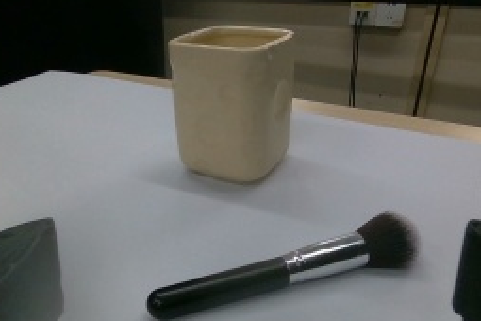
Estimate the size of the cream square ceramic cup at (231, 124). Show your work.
Actual size ≈ 13.4 cm
Opposite edges: (231, 27), (231, 180)
Size in pixels = 180 - 27 = 153 px
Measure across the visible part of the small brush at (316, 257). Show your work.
Actual size ≈ 15.5 cm
Opposite edges: (150, 294), (414, 236)
Size in pixels = √((414 - 150)² + (294 - 236)²) = 270 px
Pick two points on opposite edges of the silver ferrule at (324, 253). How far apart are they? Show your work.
Actual size ≈ 1.8 cm
Opposite edges: (322, 243), (330, 273)
Size in pixels = √((330 - 322)² + (273 - 243)²) = 31 px
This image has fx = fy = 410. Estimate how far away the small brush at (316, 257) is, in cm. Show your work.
Depth = focal length · actual size / size in pixels = 410 · 15.5 / 270 = 23.5 cm
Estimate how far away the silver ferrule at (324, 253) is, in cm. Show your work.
Depth = focal length · actual size / size in pixels = 410 · 1.8 / 31 = 23.8 cm
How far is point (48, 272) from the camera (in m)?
0.084
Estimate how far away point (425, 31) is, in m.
1.275
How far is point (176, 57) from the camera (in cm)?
30.1
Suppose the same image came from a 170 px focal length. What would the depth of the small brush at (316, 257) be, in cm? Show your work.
Depth = focal length · actual size / size in pixels = 170 · 15.5 / 270 = 9.8 cm
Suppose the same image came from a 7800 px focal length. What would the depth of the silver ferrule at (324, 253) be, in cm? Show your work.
Depth = focal length · actual size / size in pixels = 7800 · 1.8 / 31 = 452.9 cm
